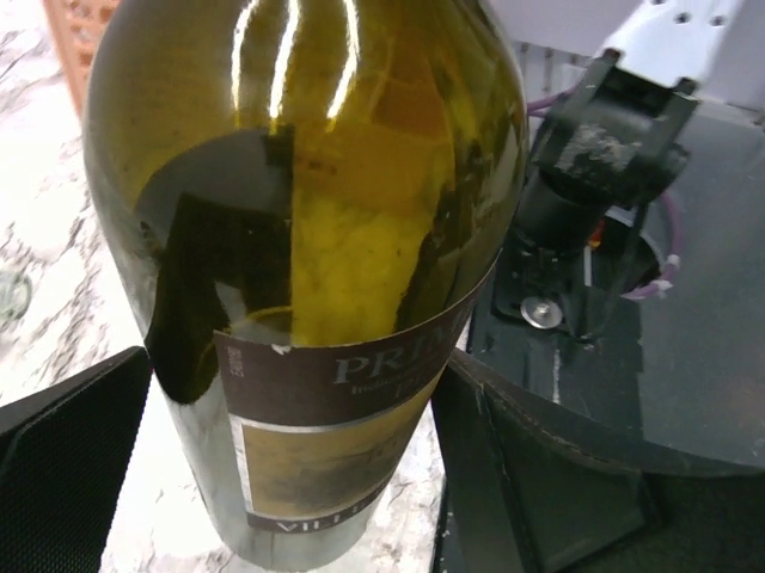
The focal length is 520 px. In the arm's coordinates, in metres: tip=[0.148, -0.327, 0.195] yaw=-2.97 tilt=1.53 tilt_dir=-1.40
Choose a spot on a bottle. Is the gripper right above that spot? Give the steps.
Bottle: at (305, 136)
Going straight down, the gripper lands at: (273, 522)
Offset right in the image ≈ -0.001 m
Offset up in the image ≈ -0.018 m, after correcting for the viewing angle (in raw pixels, the point is above the landing spot)
Image right, in the arm's axes = (cos(yaw), sin(yaw)) = (cos(-2.97), sin(-2.97)) = (-0.985, -0.171)
Image up, in the arm's axes = (-sin(yaw), cos(yaw)) = (0.171, -0.985)
Move = offset right · image right + offset up · image up = -0.001 · (-0.985, -0.171) + (-0.018) · (0.171, -0.985) = (-0.002, 0.018) m
New position = tip + move = (0.148, -0.327) + (-0.002, 0.018) = (0.146, -0.309) m
Length of the move = √((-0.002)² + 0.018²) = 0.018 m
Lined up (within 0.02 m)? 0.018 < 0.02, so yes
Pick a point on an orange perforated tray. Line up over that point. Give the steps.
Orange perforated tray: at (77, 44)
Going straight down, the gripper lands at: (273, 522)
Offset right in the image ≈ -0.170 m
Offset up in the image ≈ 0.326 m
Image right, in the arm's axes = (cos(yaw), sin(yaw)) = (cos(-2.97), sin(-2.97)) = (-0.985, -0.171)
Image up, in the arm's axes = (-sin(yaw), cos(yaw)) = (0.171, -0.985)
Move = offset right · image right + offset up · image up = -0.170 · (-0.985, -0.171) + 0.326 · (0.171, -0.985) = (0.223, -0.292) m
New position = tip + move = (0.148, -0.327) + (0.223, -0.292) = (0.371, -0.619) m
Length of the move = √(0.223² + (-0.292)²) = 0.367 m
Lined up before the move (within 0.02 m)? 0.367 ≥ 0.02, so no
